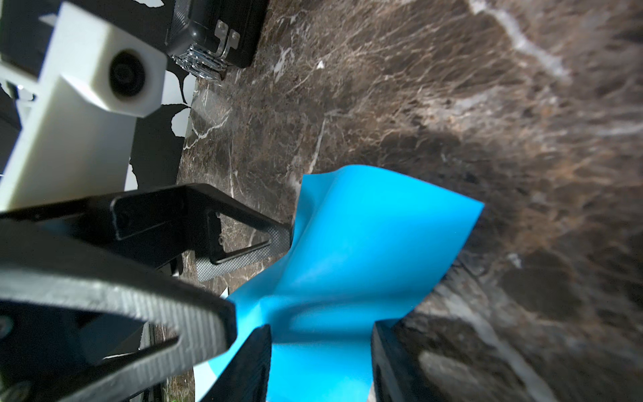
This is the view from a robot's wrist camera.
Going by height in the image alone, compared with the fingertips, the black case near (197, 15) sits higher.
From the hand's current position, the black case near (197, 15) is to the left.
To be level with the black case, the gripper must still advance 20 centimetres.
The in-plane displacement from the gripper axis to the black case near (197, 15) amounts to 12 centimetres to the left and 14 centimetres up.
